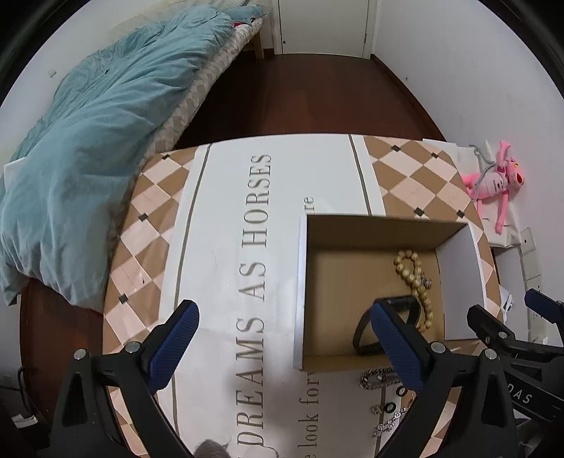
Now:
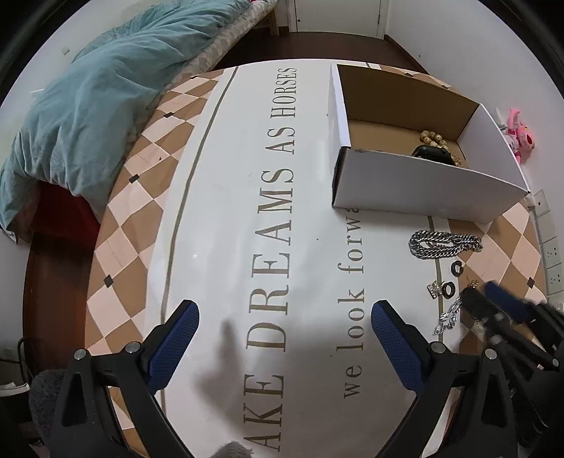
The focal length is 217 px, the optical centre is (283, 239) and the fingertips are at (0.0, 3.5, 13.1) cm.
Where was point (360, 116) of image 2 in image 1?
[331, 245]
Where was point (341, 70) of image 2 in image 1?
[309, 221]
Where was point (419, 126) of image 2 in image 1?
[395, 247]
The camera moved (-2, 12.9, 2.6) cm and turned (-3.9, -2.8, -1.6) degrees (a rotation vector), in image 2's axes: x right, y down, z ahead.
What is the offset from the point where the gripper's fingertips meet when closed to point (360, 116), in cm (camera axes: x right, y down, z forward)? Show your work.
In image 1: (331, 245)
Lens distortion: too large to triangulate
Depth ≈ 20.0 cm
Right of the camera ≈ 8.5 cm
Down from the camera ≈ -13.5 cm
From the fingertips = (right, down, depth) - fingertips = (8.5, -13.5, 20.0) - (0.0, 3.5, 13.1) = (8.5, -17.0, 6.9) cm
Between the fingers? no
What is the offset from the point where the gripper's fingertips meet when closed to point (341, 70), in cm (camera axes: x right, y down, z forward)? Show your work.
In image 1: (309, 221)
Lens distortion: too large to triangulate
Depth ≈ 15.1 cm
Right of the camera ≈ 5.4 cm
Down from the camera ≈ -15.7 cm
From the fingertips = (right, down, depth) - fingertips = (5.4, -15.7, 15.1) - (0.0, 3.5, 13.1) = (5.4, -19.2, 2.0) cm
Between the fingers? no
